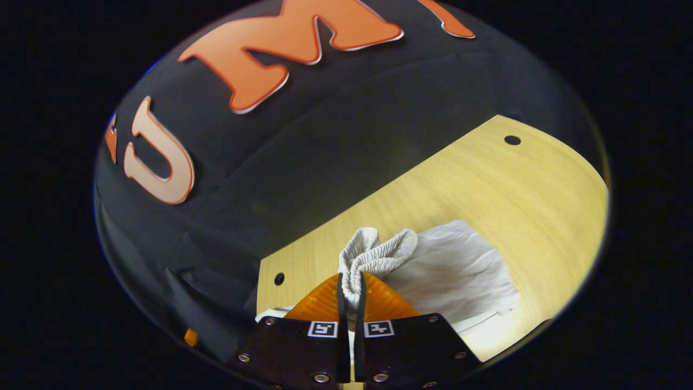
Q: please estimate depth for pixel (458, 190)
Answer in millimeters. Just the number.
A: 349
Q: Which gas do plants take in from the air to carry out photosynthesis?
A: Plants take in carbon dioxide for photosynthesis.
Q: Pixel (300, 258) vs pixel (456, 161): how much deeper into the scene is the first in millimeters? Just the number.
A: 67
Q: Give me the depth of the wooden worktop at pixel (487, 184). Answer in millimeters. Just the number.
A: 306
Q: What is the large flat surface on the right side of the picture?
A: A light wooden tabletop
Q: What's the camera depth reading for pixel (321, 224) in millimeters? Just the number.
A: 481
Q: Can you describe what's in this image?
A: A gripper with orange and black fingers holds a piece of whitish fabric over a light wooden table, with a dark backdrop bearing large orange letters behind it.
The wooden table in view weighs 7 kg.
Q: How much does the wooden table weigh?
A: The wooden table weighs 7 kg.
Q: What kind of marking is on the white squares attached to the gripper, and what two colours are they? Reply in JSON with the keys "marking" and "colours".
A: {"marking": "square fiducial-style pattern", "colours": ["black", "white"]}
